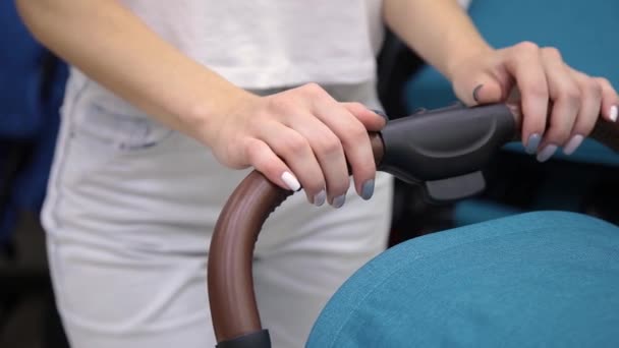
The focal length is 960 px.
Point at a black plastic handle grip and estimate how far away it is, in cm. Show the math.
Pixel: (447, 148)
Opposite edges: (379, 167), (517, 127)
Size in pixels = sqrt((517 - 379)^2 + (167 - 127)^2) = 144 px
Real size: about 11.5 cm
Distance from the camera = focal length * real size / size in pixels = 960 * 11.5 / 144 = 76.7 cm
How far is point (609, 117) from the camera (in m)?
0.822
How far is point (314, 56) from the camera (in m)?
0.924
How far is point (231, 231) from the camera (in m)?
0.668
